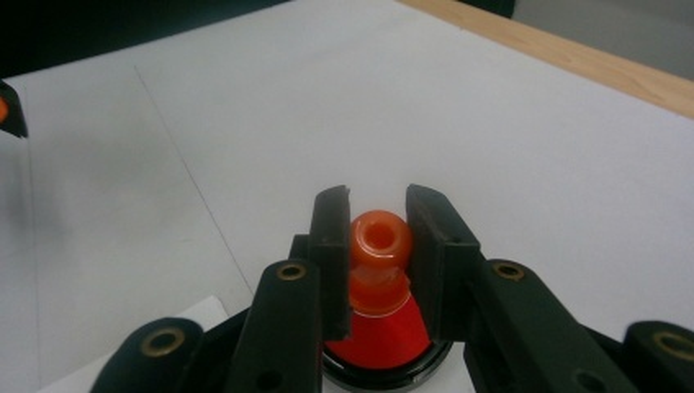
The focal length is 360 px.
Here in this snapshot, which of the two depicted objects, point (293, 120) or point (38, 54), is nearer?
point (293, 120)

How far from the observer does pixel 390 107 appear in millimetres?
274

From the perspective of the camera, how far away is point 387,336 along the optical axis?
5.59 inches

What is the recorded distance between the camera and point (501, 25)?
1.307 ft

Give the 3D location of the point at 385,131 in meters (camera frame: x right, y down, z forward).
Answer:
(0.028, -0.046, 0.253)

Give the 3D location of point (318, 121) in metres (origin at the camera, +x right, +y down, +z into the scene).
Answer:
(-0.021, -0.055, 0.267)

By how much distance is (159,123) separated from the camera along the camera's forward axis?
10.96 inches

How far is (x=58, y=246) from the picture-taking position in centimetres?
20.1

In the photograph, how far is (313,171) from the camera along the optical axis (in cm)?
22.9

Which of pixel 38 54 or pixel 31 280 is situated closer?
pixel 31 280

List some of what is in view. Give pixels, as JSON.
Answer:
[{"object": "orange stamp knob", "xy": [378, 238]}]

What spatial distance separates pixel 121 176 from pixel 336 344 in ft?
0.63

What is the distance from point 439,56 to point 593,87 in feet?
0.41

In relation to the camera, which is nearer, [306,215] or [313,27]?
[306,215]

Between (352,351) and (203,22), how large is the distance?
455 mm

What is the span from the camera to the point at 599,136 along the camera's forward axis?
234 mm

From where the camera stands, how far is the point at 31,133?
0.915ft
